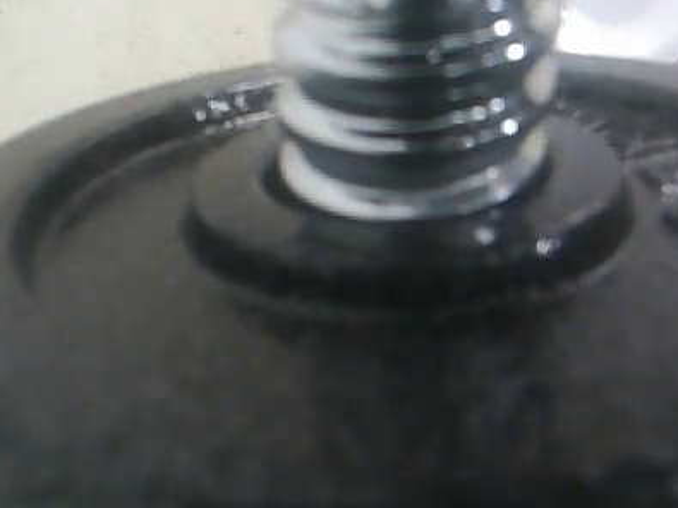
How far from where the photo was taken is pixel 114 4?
0.34 m

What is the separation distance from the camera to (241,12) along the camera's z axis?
326 millimetres

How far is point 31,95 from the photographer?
36.0 cm

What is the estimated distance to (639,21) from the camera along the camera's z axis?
0.27 meters

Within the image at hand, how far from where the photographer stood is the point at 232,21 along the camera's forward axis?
0.33 m

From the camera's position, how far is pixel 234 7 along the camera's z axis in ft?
1.07

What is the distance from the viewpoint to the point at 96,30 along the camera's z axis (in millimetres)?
347

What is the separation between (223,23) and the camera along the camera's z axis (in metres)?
0.33

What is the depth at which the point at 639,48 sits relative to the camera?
27.4 centimetres
